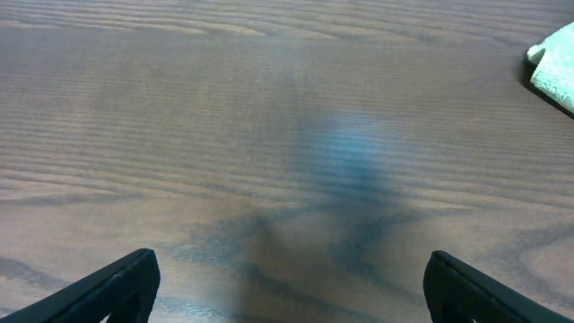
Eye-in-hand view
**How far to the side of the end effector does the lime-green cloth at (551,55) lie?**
Right by 23.9 centimeters

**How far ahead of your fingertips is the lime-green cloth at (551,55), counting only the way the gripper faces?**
Approximately 20.9 centimeters

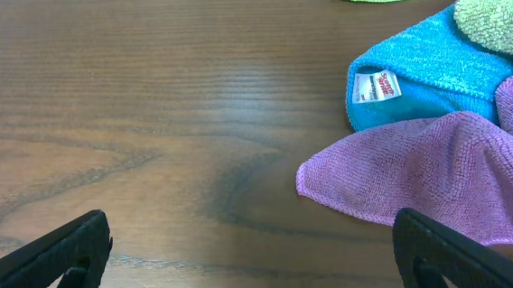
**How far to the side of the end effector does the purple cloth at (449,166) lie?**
Right by 9.9 centimeters

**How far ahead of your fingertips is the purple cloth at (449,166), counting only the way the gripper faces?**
Approximately 5.0 centimeters

